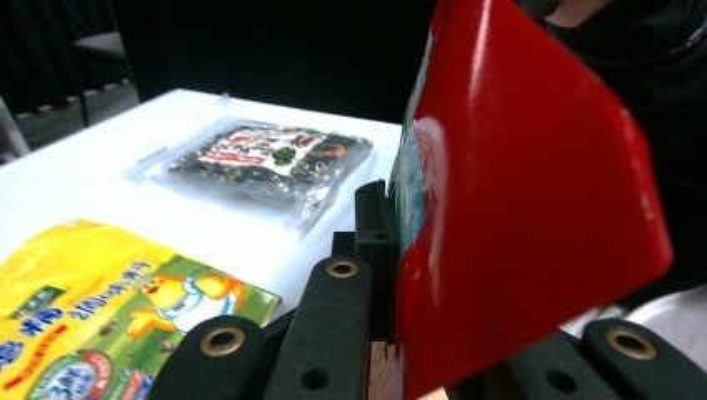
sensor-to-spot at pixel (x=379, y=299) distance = 3.4 inches
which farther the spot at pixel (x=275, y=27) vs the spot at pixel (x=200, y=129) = the spot at pixel (x=275, y=27)
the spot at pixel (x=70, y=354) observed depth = 8.3 inches
